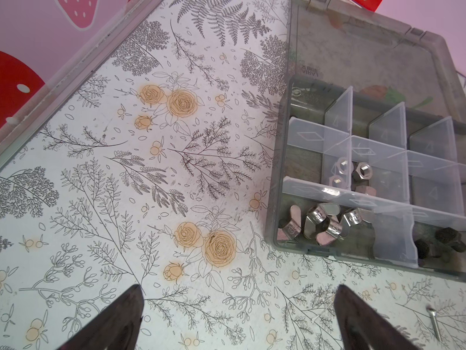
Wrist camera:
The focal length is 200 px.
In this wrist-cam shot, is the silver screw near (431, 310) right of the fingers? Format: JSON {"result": true}
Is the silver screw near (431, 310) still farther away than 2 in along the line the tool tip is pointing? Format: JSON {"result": true}
